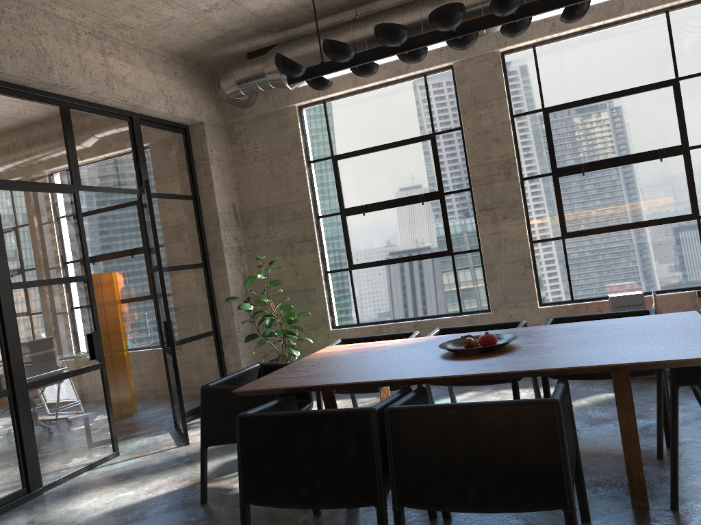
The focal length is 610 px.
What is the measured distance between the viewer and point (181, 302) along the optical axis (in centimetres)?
627

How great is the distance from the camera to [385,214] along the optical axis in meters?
6.51

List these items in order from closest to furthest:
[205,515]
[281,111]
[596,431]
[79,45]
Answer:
1. [205,515]
2. [596,431]
3. [79,45]
4. [281,111]

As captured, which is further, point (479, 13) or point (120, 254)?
point (120, 254)

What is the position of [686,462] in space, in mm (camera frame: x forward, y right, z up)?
(3286, 1821, -1084)

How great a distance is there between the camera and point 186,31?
5.89 metres

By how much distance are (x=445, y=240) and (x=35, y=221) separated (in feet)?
12.4

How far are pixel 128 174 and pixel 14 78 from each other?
137cm

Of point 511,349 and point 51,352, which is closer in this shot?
point 511,349

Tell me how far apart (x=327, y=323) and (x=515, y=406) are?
4.55m

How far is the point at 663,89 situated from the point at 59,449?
5938 mm

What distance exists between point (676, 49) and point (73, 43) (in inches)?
206

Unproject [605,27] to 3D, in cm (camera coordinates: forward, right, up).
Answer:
(558, 234, 217)

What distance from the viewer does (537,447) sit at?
2255 mm

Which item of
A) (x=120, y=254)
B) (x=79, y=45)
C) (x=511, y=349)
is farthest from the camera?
(x=120, y=254)

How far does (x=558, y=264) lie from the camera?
19.3 feet

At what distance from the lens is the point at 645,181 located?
5.56 m

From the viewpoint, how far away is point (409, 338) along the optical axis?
4.51 meters

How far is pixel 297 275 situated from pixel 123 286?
257cm

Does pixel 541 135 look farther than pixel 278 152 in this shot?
No

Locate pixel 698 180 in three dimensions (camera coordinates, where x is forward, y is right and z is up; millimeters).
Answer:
(5402, 3097, 734)

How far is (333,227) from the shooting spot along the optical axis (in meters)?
6.75

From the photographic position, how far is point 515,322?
174 inches
